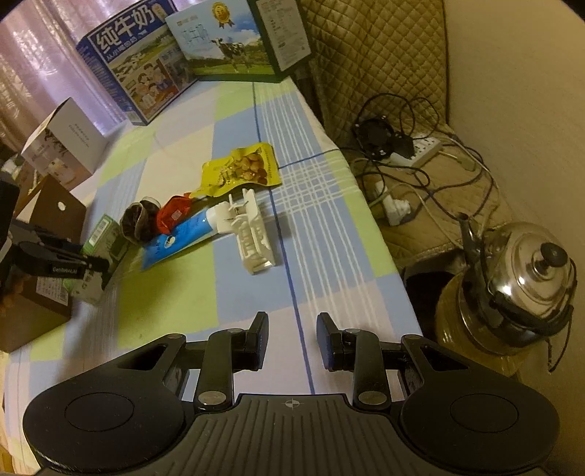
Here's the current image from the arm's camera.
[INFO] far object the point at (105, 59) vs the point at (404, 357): the point at (105, 59)
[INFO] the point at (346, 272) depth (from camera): 22.9 cm
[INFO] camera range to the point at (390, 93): 60.5 cm
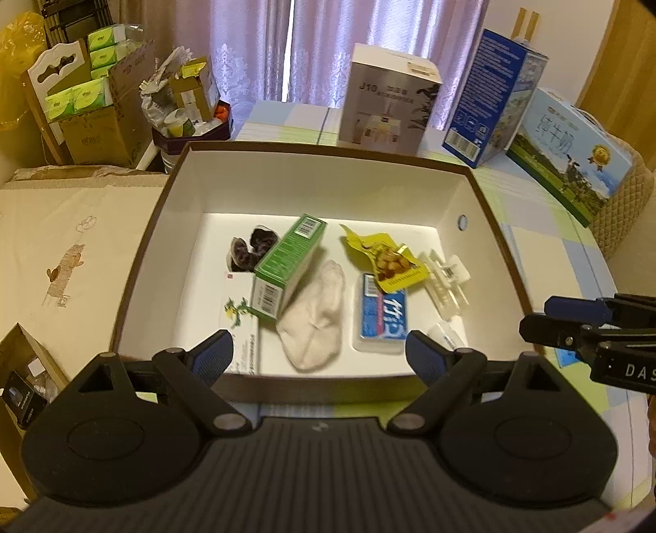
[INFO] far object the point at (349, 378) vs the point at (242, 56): the point at (242, 56)
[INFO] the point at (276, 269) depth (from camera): 25.4 cm
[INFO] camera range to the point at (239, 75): 127.7 cm
